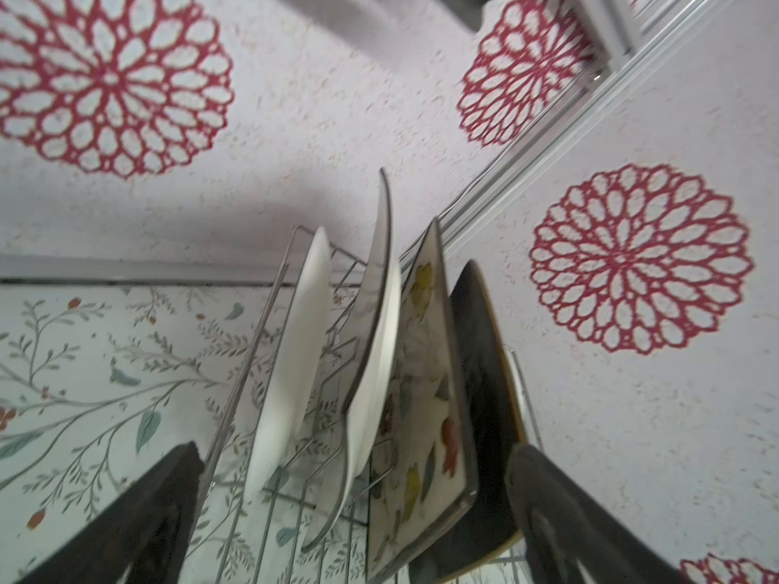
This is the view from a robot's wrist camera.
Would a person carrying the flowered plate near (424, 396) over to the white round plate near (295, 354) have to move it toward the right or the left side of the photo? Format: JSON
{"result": "left"}

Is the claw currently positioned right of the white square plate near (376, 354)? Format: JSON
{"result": false}

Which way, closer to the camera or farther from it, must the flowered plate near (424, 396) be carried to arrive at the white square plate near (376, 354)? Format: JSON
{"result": "closer"}

